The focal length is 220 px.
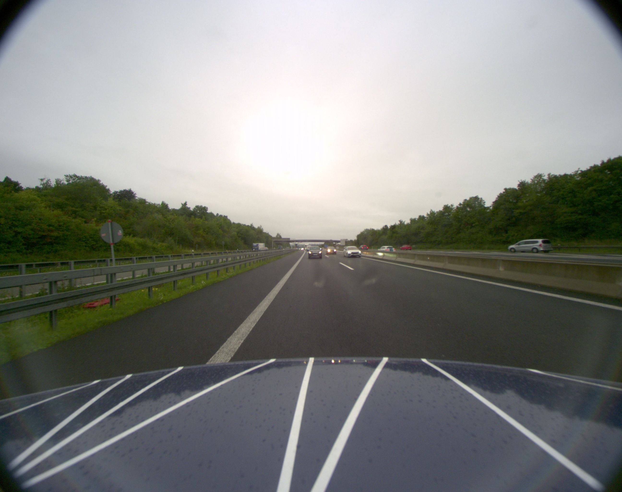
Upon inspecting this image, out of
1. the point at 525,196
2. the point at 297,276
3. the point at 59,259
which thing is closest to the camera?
the point at 297,276

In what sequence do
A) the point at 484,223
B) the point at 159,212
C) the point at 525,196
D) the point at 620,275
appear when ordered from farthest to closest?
1. the point at 159,212
2. the point at 484,223
3. the point at 525,196
4. the point at 620,275

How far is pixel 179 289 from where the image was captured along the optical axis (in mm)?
9092

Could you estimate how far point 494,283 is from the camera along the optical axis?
8.45m

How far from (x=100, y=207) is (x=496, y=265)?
7130cm

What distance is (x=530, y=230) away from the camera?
36810 millimetres

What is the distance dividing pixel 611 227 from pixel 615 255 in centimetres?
1133

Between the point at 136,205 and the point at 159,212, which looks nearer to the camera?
the point at 136,205

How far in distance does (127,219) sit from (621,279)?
7058 centimetres

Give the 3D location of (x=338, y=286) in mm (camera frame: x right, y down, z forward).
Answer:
(1092, 1569, 8979)

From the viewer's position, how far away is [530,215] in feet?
123

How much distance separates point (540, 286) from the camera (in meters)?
7.08

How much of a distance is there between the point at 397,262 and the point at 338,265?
519cm

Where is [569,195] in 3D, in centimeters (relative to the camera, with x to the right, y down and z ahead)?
(3831, -781, 3257)

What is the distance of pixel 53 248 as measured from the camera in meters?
19.0

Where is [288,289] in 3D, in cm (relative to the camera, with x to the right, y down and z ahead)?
(-94, 161, 858)

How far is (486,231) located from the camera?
4524 centimetres

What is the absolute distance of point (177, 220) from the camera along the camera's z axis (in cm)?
6586

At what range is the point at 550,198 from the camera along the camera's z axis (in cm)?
3585

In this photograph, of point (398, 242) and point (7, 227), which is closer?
point (7, 227)

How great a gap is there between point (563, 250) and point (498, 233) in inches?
780

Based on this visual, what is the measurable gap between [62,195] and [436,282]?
70382 mm
